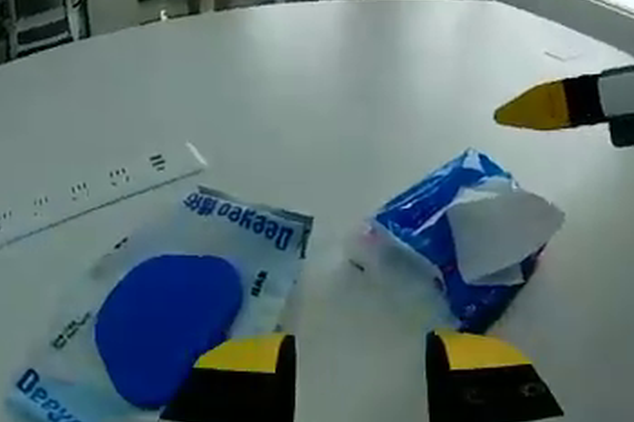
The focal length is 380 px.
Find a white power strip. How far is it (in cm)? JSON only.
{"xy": [125, 178], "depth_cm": 30.1}
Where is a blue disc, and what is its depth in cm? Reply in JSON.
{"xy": [172, 305], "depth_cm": 19.2}
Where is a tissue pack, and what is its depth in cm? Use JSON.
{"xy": [468, 218], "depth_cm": 21.7}
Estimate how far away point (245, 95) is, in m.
0.469
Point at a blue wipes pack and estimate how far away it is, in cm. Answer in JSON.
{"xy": [201, 278], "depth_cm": 21.4}
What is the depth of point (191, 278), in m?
0.211
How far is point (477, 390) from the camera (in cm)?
7.6
